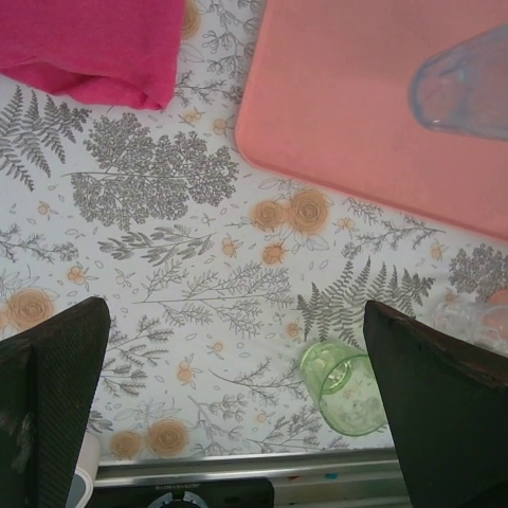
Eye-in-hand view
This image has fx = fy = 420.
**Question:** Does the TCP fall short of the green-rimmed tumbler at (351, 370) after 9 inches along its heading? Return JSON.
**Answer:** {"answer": false}

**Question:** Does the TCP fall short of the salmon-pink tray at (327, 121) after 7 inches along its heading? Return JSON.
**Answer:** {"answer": true}

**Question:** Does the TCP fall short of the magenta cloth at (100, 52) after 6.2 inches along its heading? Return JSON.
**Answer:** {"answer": true}

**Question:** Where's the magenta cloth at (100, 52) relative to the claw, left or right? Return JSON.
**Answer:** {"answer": "left"}

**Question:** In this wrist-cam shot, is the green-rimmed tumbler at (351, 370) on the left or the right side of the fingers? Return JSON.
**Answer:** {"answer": "right"}

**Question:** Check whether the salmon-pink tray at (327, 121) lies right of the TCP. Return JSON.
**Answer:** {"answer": true}

